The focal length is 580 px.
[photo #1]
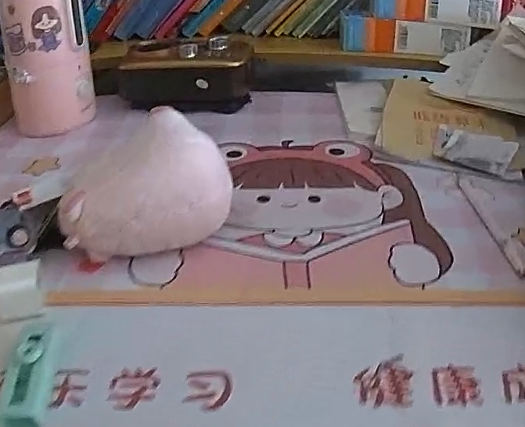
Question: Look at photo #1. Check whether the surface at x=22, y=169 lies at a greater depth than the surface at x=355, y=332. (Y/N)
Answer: Y

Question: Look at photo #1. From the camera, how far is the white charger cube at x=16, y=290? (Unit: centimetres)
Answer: 31.0 centimetres

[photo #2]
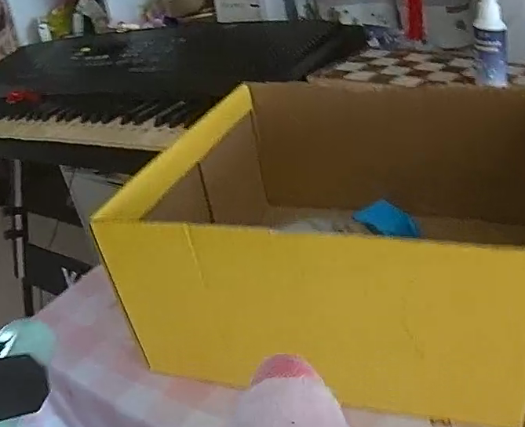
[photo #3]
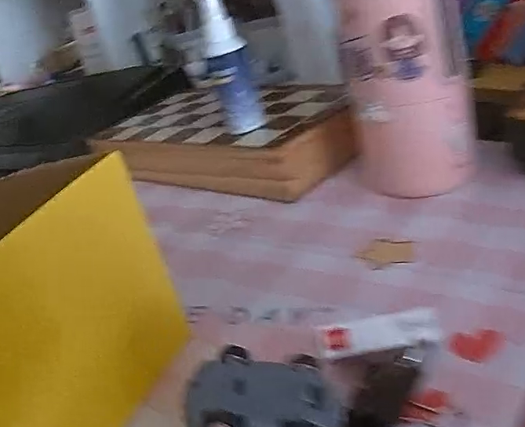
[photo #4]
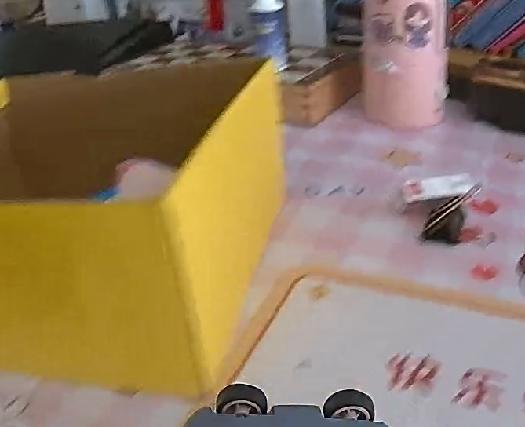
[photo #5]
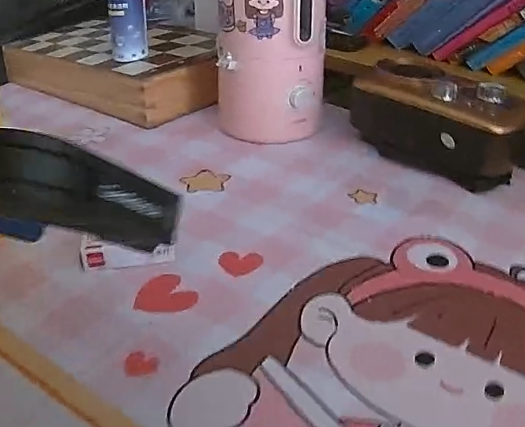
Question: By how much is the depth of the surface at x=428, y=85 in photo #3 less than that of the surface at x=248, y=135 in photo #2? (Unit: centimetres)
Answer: 11.0 centimetres

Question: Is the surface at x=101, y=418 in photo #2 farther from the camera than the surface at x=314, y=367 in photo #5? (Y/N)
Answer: Y

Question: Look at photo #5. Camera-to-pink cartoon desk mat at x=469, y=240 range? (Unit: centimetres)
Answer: 35.2 centimetres

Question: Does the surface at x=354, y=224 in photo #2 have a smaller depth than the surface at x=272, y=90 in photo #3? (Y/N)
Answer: Y

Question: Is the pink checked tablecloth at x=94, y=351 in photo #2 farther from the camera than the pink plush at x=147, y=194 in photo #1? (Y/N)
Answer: Y

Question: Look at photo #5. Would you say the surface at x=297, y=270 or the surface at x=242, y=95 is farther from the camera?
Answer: the surface at x=242, y=95

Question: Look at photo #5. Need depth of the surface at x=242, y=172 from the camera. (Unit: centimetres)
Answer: 42.5 centimetres

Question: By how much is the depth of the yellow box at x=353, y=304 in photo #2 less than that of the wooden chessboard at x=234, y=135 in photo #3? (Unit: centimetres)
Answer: 21.0 centimetres

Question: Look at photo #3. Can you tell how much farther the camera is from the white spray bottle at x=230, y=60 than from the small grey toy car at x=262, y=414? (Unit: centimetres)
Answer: 24.8 centimetres

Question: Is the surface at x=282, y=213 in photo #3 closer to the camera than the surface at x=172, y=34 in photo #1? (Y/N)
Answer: Y

